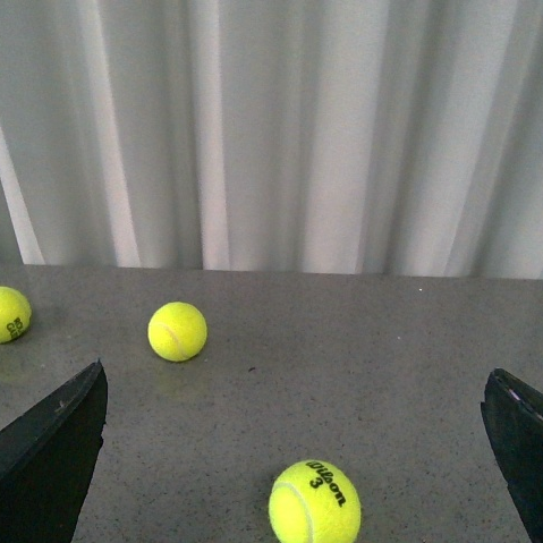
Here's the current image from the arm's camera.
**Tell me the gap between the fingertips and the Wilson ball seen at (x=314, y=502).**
~25.8 cm

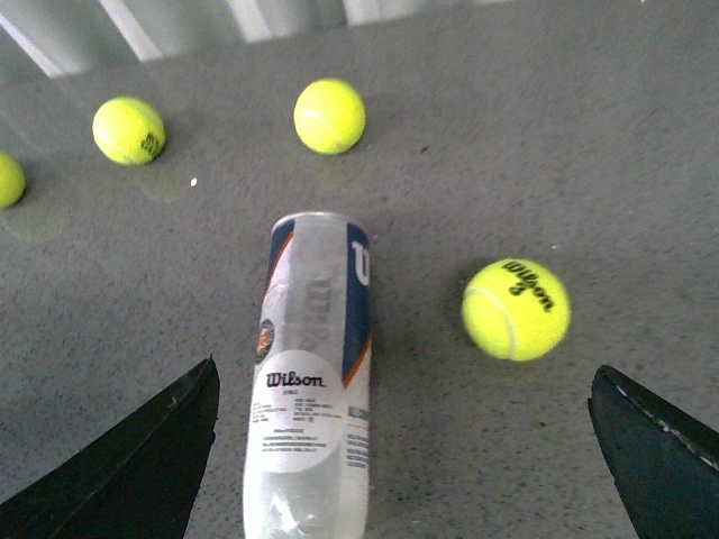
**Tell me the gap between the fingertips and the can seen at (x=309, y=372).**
~16.8 cm

